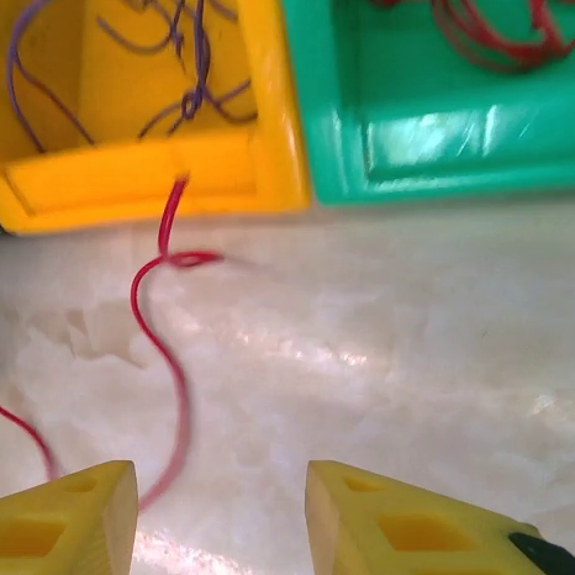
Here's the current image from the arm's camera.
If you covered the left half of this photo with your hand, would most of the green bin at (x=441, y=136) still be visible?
yes
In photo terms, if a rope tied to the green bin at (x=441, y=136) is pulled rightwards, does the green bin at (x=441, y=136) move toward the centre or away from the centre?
away from the centre
